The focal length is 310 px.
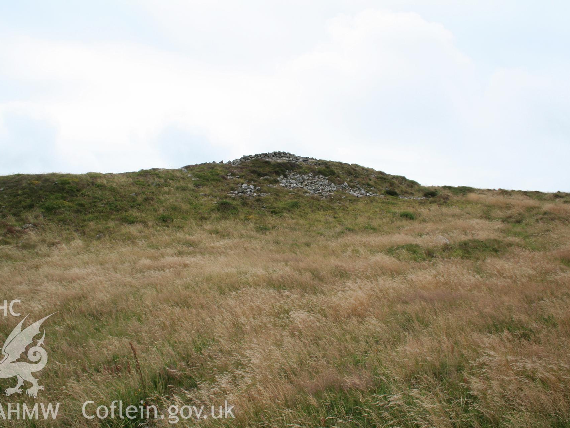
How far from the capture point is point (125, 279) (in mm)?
10338

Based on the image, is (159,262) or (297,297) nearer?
(297,297)

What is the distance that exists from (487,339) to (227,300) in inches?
209

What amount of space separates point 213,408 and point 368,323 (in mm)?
3111

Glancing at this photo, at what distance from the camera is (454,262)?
10.8 metres

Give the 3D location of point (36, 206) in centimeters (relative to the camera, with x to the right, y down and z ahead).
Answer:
(-1837, -52, 2234)

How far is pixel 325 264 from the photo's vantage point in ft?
35.7

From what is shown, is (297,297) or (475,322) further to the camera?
(297,297)

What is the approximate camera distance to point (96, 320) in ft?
23.7

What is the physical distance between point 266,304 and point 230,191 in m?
23.3

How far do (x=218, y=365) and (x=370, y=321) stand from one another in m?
2.81

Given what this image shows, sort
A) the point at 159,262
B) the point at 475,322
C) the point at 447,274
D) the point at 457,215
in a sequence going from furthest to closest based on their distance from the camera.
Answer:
1. the point at 457,215
2. the point at 159,262
3. the point at 447,274
4. the point at 475,322

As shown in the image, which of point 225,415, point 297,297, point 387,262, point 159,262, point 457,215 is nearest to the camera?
point 225,415

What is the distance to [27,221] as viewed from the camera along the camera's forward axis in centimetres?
2049

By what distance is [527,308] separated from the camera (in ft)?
18.5

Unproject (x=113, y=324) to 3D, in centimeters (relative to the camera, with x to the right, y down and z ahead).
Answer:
(-382, 245, 674)

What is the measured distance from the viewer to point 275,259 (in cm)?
1264

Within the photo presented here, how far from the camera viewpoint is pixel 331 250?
1387 centimetres

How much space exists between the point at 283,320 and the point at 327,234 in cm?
1261

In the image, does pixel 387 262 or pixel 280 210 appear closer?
pixel 387 262

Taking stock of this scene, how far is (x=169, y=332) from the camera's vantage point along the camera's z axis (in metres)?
6.06

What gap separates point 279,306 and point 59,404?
4141mm

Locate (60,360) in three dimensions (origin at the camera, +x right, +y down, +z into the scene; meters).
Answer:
(-3.96, 2.58, 5.33)
